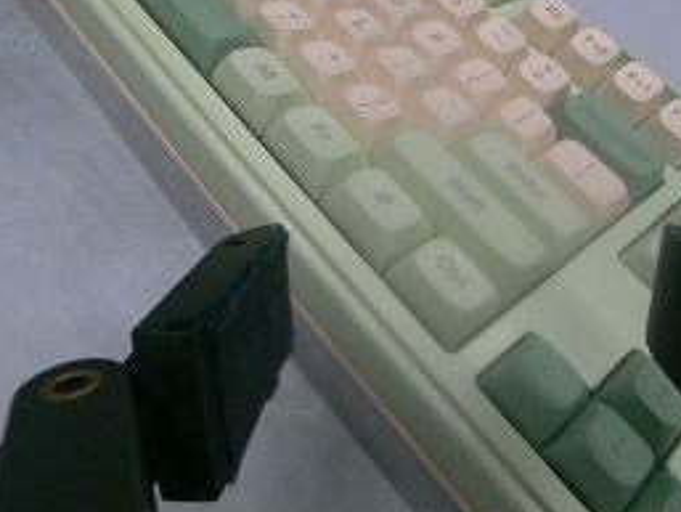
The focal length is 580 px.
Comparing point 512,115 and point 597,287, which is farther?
point 512,115

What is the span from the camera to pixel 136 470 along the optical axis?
0.06 metres

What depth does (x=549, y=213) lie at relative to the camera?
139mm

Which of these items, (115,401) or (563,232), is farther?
(563,232)

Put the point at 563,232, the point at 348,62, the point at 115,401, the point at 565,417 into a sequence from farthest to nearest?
the point at 348,62 > the point at 563,232 > the point at 565,417 > the point at 115,401

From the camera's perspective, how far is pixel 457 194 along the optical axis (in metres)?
0.14

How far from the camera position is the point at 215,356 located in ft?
0.23

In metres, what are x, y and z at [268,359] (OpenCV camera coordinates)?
(-0.010, 0.015, 0.089)

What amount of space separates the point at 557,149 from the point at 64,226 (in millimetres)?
126

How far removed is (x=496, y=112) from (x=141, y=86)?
9.6 cm

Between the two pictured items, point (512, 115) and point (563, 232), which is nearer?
point (563, 232)

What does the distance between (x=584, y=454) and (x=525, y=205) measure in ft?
0.20

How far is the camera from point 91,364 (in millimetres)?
73

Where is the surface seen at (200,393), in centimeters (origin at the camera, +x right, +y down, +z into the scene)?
(-1.6, 1.6, 6.9)

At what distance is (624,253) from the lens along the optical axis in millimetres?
143

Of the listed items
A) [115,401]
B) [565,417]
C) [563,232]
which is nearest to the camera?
[115,401]

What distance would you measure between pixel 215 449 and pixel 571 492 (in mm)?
74

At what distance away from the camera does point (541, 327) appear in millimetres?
128

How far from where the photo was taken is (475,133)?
0.512 ft

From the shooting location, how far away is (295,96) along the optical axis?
0.483 feet

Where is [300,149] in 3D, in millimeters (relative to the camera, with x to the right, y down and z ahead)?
(-9, -25, 138)

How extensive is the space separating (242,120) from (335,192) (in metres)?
0.03
